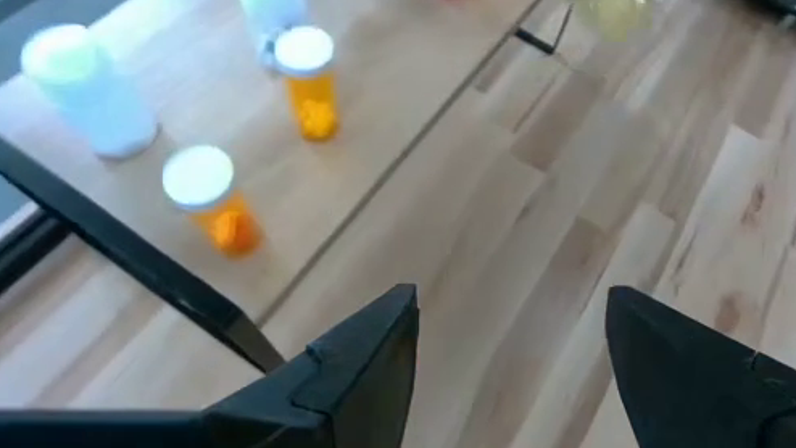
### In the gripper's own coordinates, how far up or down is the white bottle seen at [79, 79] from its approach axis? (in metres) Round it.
Up: 0.04 m.

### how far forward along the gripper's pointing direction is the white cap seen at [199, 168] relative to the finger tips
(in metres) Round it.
0.11 m.

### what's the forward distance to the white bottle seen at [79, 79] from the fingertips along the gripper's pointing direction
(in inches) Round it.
6 in.

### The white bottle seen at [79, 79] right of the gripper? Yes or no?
No.

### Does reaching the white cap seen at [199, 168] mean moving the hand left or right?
Left.

